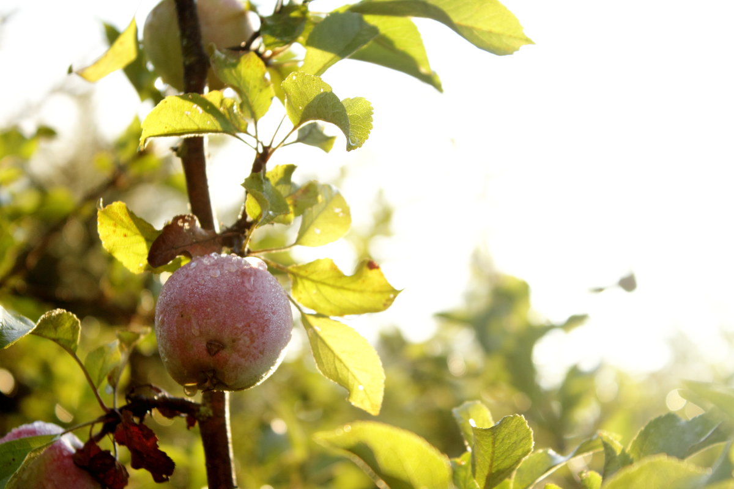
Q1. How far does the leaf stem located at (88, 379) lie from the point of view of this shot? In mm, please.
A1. Maybe 450 millimetres.

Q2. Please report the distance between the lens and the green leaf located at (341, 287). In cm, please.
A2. The green leaf located at (341, 287) sits about 43.9 centimetres away.

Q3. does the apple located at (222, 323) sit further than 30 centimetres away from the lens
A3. Yes

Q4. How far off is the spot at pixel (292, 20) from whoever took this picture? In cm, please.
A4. Maybe 46.0 centimetres.

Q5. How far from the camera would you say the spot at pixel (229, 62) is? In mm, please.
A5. Depth: 412 millimetres.

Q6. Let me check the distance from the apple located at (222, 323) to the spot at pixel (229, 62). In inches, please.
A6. I get 5.0 inches.

